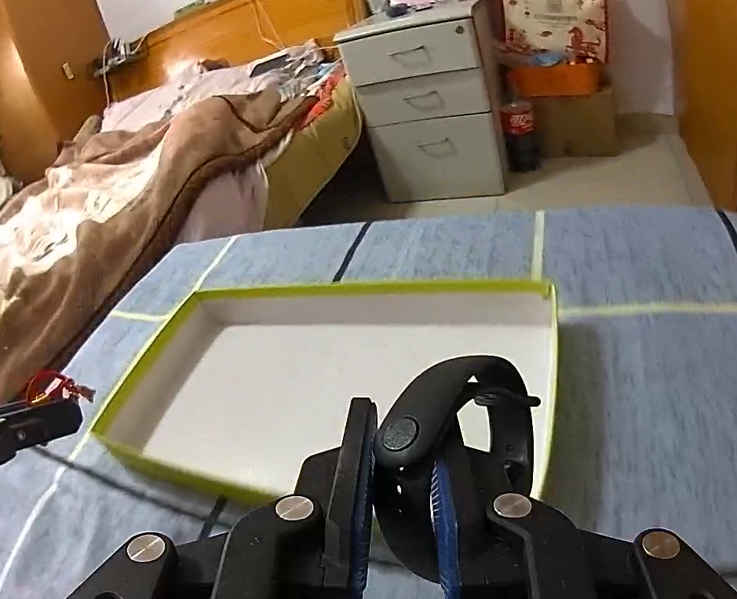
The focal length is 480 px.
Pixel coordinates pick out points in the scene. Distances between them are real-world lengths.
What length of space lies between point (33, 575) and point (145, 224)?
69.0 cm

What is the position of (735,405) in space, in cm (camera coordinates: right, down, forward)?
(18.9, 5.6, 19.4)

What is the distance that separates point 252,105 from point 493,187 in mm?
764

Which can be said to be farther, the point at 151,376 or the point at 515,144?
the point at 515,144

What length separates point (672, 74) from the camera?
1314 mm

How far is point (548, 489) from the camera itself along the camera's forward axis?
20.4 centimetres

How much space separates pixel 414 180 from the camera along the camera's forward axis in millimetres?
1476

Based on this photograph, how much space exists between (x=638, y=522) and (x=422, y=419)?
0.149m

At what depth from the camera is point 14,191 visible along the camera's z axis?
2.093 metres

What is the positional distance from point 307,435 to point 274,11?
5.911 ft

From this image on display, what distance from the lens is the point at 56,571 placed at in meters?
0.231

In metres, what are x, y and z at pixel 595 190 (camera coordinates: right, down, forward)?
(0.673, -0.325, 1.303)

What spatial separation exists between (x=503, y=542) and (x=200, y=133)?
1.034m

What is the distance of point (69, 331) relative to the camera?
62.3cm

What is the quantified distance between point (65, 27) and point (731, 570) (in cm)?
275.8

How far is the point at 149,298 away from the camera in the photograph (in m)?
0.461

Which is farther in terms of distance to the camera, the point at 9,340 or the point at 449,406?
the point at 9,340

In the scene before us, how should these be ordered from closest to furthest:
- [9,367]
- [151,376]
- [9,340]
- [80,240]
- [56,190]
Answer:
1. [151,376]
2. [9,367]
3. [9,340]
4. [80,240]
5. [56,190]

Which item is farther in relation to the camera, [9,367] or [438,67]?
[438,67]

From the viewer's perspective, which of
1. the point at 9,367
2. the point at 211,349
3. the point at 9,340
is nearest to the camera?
the point at 211,349

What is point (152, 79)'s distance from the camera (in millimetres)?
1980

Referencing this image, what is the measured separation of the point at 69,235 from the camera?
965 millimetres

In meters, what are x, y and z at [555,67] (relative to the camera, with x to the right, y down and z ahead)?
(0.572, -0.721, 1.300)
